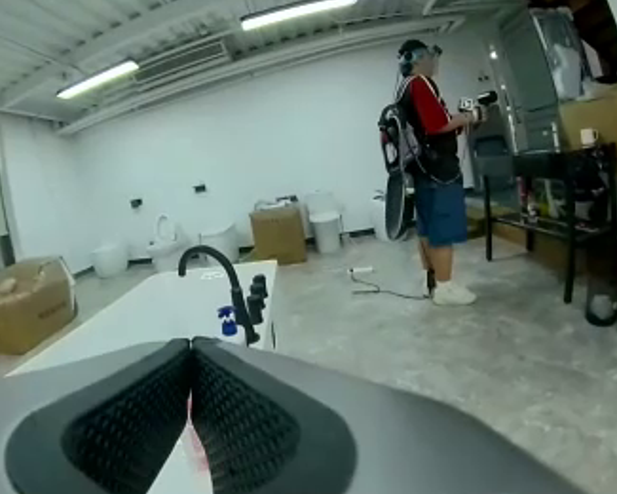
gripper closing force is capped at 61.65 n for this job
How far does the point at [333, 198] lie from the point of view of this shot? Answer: around 3.94 m
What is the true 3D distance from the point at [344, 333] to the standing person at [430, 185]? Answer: around 1.06 m
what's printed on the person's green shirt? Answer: the shirt is red, not green
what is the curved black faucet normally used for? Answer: it's used to dispense water for washing or filling things.
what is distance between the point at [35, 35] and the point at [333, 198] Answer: around 4.06 m
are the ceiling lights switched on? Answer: yes, they're on
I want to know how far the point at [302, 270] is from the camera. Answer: around 3.26 m
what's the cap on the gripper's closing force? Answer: 61.65 n
